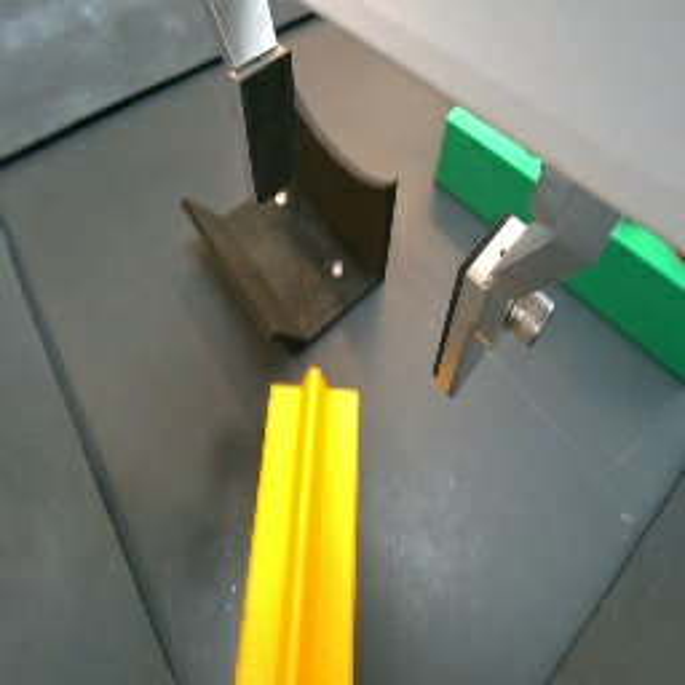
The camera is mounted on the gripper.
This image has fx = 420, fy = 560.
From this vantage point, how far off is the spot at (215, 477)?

26.2 centimeters.

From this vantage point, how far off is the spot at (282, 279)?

32.2 centimeters.

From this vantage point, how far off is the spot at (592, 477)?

26.5 centimeters.

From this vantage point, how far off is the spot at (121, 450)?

26.8 centimeters.

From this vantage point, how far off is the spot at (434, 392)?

29.0 centimeters.

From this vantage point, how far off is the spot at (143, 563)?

24.0 centimeters.

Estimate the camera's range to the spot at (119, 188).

37.1 centimeters.

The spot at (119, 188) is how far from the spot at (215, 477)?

23.2 centimeters.

